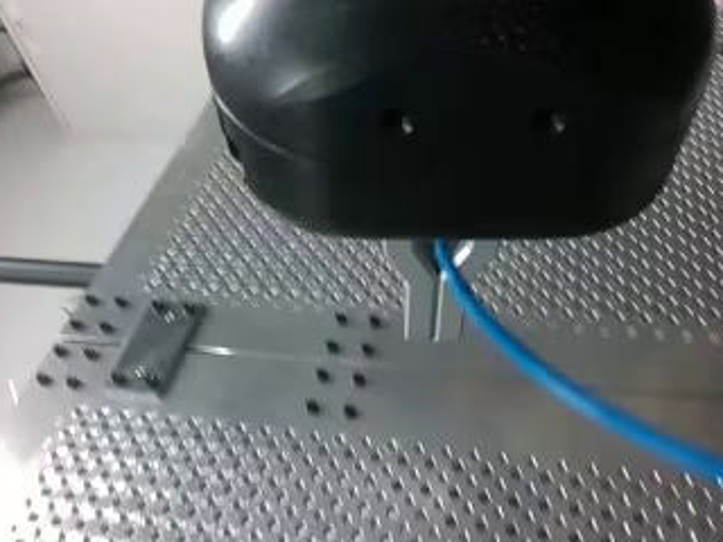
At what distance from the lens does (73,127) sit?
83.47 inches

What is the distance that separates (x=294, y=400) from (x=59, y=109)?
184.0 centimetres

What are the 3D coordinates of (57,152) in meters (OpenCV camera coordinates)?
(-0.909, -0.354, 2.106)

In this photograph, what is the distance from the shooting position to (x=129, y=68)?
6.263 ft

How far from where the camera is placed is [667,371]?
505 mm

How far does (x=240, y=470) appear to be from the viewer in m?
0.504

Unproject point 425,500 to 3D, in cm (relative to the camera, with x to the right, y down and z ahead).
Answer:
(4.4, 15.7, 46.5)

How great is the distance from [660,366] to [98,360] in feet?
1.511

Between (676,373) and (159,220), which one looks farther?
(159,220)

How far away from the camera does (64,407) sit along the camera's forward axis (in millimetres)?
569

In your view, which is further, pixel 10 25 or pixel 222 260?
pixel 10 25

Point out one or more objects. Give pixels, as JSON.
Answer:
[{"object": "blue cable", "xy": [575, 403]}]

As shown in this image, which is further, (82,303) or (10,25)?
(10,25)

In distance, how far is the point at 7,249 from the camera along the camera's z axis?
182.9 centimetres

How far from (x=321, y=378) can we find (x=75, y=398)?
207mm

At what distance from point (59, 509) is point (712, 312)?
519 mm

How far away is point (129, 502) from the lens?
0.500 metres

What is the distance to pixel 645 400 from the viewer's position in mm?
491
